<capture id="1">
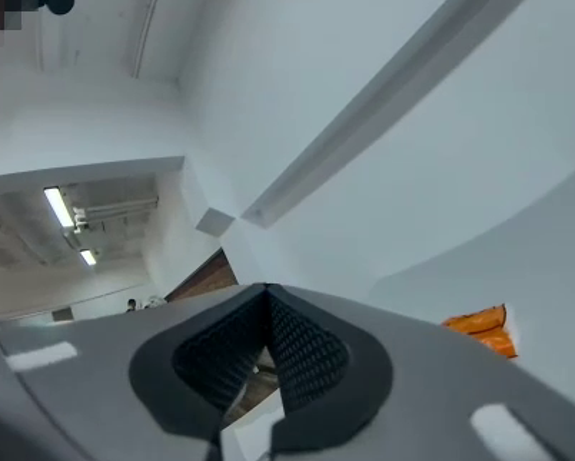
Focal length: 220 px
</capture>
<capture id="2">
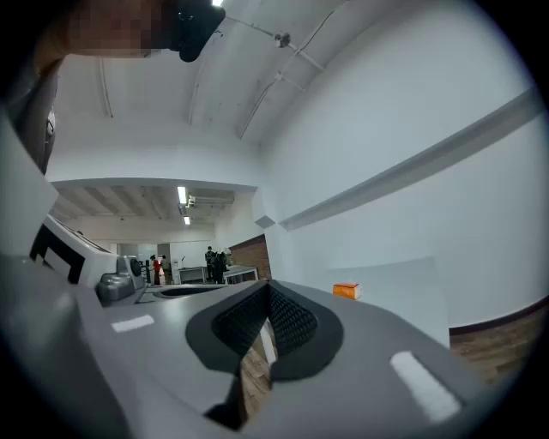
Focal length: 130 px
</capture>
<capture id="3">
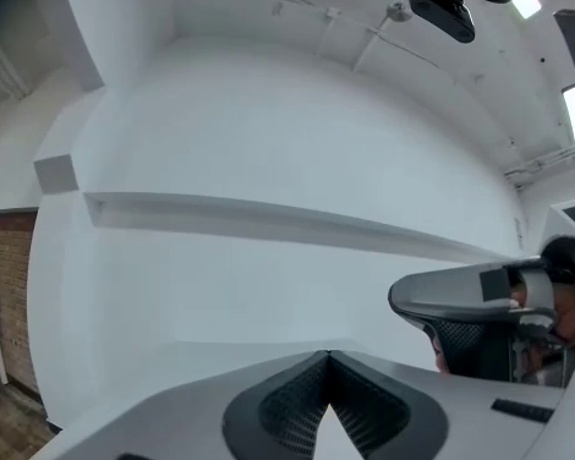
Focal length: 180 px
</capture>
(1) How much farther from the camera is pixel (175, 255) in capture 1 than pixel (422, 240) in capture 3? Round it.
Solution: 124 centimeters
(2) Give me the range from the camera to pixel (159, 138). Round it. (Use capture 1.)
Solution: 87 centimeters
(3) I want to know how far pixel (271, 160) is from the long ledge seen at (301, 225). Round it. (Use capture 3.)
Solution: 21 centimeters
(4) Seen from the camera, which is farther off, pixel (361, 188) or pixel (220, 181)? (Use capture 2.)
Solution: pixel (220, 181)
